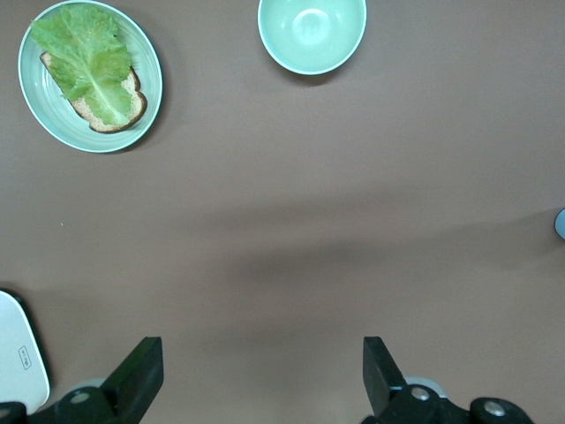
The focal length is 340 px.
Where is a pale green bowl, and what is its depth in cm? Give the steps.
Pixel: (311, 35)
Endpoints: (260, 37), (361, 37)
Apparent size = 361 - 260 = 101 px
True size ≈ 12.9 cm
Distance from the camera = focal length * true size / apparent size = 340 * 12.9 / 101 = 43.4 cm
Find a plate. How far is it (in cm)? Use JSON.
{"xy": [54, 110], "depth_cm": 49.3}
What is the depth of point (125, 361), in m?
0.127
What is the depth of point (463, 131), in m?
0.502
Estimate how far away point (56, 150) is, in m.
0.519
